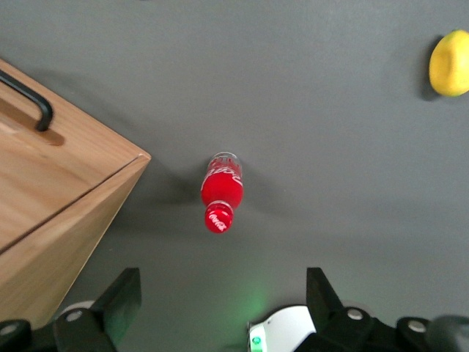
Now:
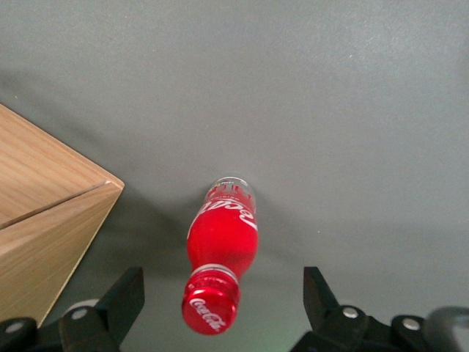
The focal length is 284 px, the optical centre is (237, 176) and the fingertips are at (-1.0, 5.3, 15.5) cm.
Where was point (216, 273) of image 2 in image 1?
[221, 204]
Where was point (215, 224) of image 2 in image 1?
[217, 181]
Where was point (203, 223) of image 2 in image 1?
[210, 181]
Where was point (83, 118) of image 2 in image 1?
[120, 108]
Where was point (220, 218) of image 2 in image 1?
[220, 178]
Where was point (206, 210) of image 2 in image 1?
[212, 174]
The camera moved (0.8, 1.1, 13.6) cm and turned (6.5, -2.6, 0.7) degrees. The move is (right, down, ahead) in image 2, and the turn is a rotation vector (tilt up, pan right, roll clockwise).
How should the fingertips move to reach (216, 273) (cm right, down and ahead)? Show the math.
Match in image 1: (221, 204)
Lens distortion: small
With the camera's turn undone = (221, 204) rotated by (-6.5, 2.6, -0.7) degrees = (234, 237)
Parallax in y = 237 - 273 = -36 px
Pixels from centre = 237 - 176 = 61 px
Depth = (focal length · move down - pixels from centre · move ahead) / parallax = (284 · 1.1 - 61 · 13.6) / (-36) = (312.4 - 829.6) / (-36) = -517.2 / (-36) = 14.4 cm
Right of the camera = (x - centre x) · depth / focal length = (216 - 237) · 14.4 / 284 = -1.1 cm
Down from the camera = (y - centre y) · depth / focal length = (273 - 176) · 14.4 / 284 = 4.9 cm
From the fingertips = (right, down, depth) - fingertips = (-1.1, 4.9, 14.4) - (-1.0, 5.3, 15.5) = (-0.1, -0.4, -1.1) cm
Is that point where the fingertips would close? yes
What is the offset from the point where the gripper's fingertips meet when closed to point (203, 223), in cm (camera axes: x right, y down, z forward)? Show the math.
Match in image 1: (210, 181)
Lens distortion: small
With the camera's turn undone = (210, 181) rotated by (-6.5, 2.6, -0.7) degrees = (223, 214)
Parallax in x = 223 - 203 = 20 px
Pixels from centre = 223 - 237 = -14 px
Depth = (focal length · move right - pixels from centre · move ahead) / parallax = (284 · 0.8 - (-14) · 13.6) / 20 = (227.2 - (-190.4)) / 20 = 417.6 / 20 = 20.9 cm
Right of the camera = (x - centre x) · depth / focal length = (203 - 237) · 20.9 / 284 = -2.5 cm
Down from the camera = (y - centre y) · depth / focal length = (223 - 176) · 20.9 / 284 = 3.5 cm
From the fingertips = (right, down, depth) - fingertips = (-2.5, 3.5, 20.9) - (-1.0, 5.3, 15.5) = (-1.5, -1.8, 5.4) cm
Is that point where the fingertips would close? no
